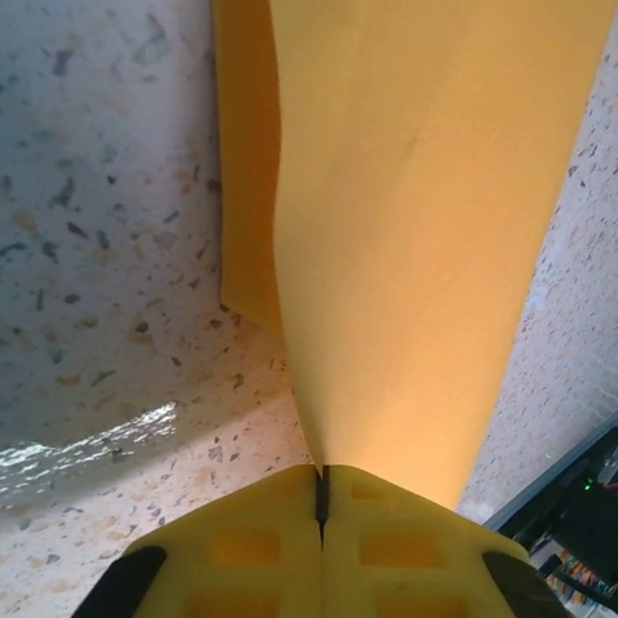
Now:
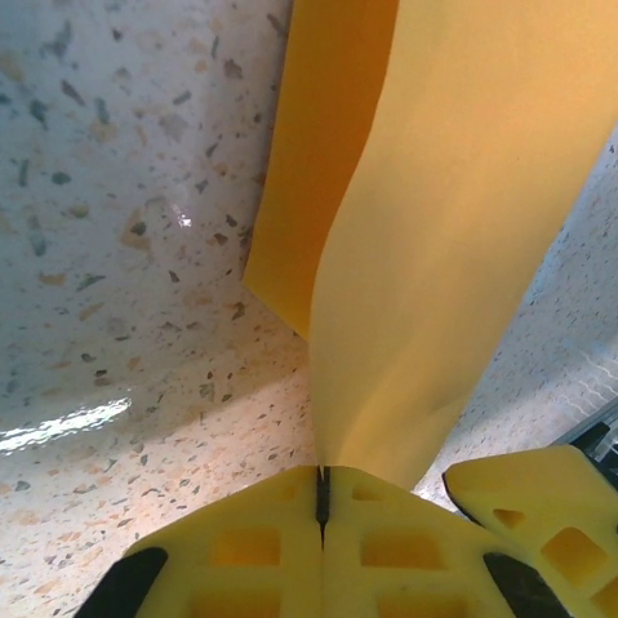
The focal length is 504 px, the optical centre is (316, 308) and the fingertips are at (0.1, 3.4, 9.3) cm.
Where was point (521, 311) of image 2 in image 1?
[515, 338]
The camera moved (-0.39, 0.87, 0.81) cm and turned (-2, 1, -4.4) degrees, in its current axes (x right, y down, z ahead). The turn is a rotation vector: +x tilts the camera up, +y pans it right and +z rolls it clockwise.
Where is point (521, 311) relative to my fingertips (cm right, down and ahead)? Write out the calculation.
Match in image 1: (515, 338)
Lens distortion: small
Corrected for the turn = (515, 338) rotated by (2, -1, 4.4) degrees = (502, 335)
Shift in y = 335 − 311 = 24 px
Pixels from centre = 335 − 308 = 27 px
Depth = (focal length × move down − pixels from centre × move ahead) / shift = (504 × 0.87 − 27 × 0.81) / 24 = (438.48 − 21.87) / 24 = 416.61 / 24 = 17.4 cm
Right of the camera = (x − centre x) × depth / focal length = (521 − 316) × 17.4 / 504 = 7.1 cm
Down from the camera = (y − centre y) × depth / focal length = (311 − 308) × 17.4 / 504 = 0.1 cm
From the fingertips = (right, down, depth) − fingertips = (7.1, 0.1, 17.4) − (0.1, 3.4, 9.3) = (7.0, -3.3, 8.1) cm
Between the fingers? no
